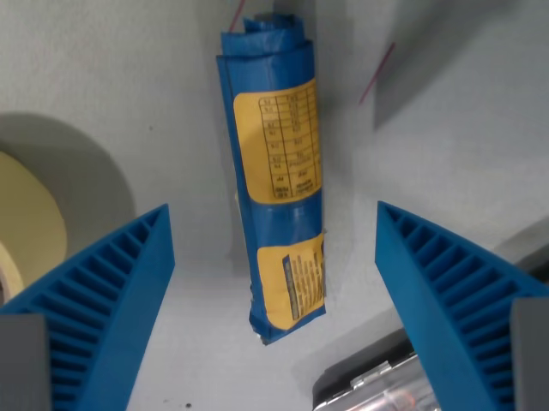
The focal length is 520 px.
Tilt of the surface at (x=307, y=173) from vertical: 56 degrees
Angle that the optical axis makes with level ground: 64 degrees
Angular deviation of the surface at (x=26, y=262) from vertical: 3 degrees
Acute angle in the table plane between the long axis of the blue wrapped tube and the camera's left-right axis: 85 degrees
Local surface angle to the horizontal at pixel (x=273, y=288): 6 degrees
